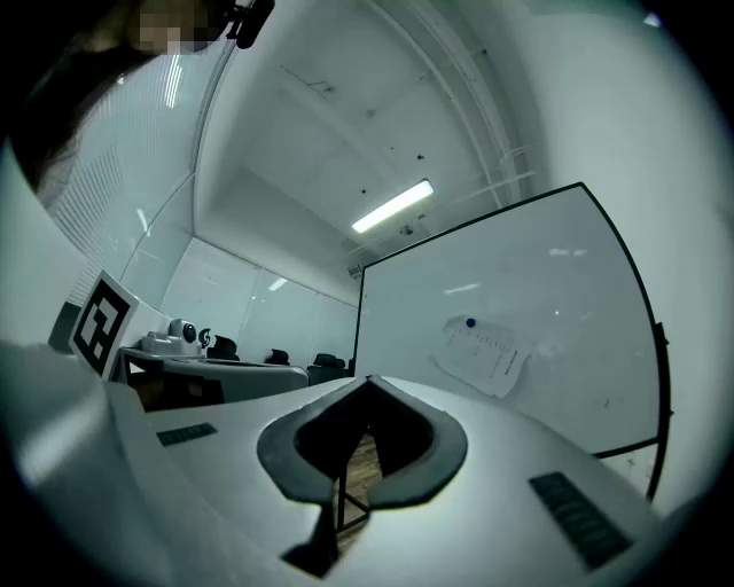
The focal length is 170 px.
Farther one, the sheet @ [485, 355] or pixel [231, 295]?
Pixel [231, 295].
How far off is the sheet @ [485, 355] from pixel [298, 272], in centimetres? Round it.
~307 centimetres.
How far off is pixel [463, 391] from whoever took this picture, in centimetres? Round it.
~48 centimetres.
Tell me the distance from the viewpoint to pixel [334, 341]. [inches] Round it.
~127 inches.
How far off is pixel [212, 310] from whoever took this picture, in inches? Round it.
~74 inches.
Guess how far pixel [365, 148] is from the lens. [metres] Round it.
~1.95 metres.
